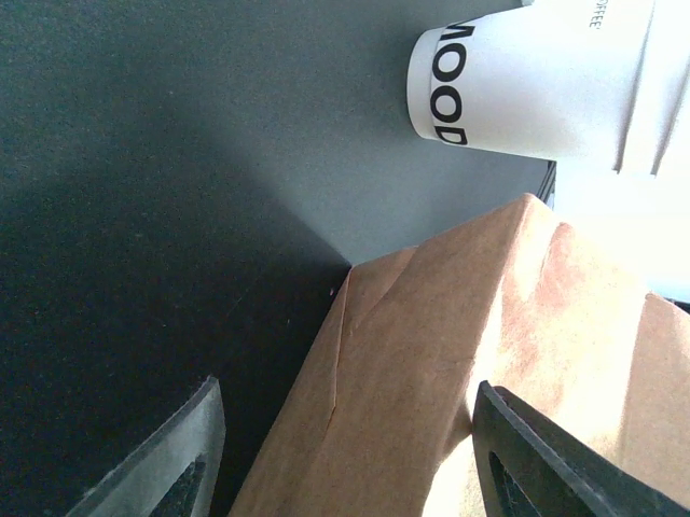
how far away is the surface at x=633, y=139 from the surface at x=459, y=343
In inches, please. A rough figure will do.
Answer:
about 5 in
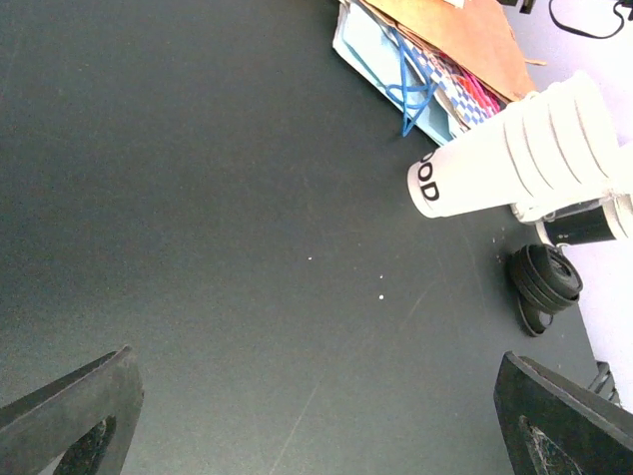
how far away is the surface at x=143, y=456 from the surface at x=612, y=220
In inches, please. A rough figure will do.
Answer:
about 24 in
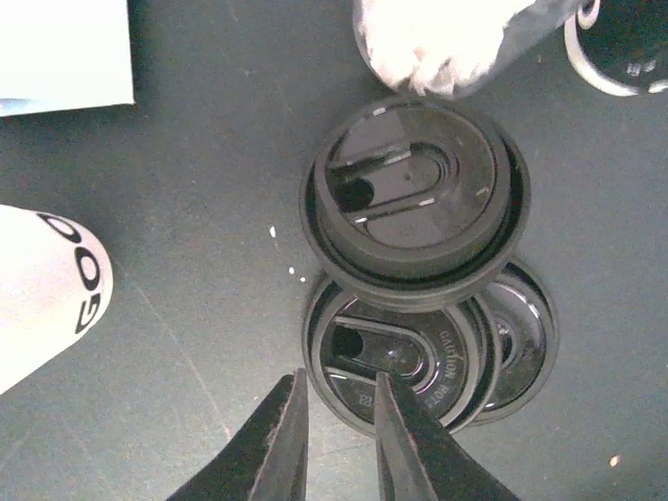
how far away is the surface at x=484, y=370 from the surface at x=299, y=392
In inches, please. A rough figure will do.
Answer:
about 4 in
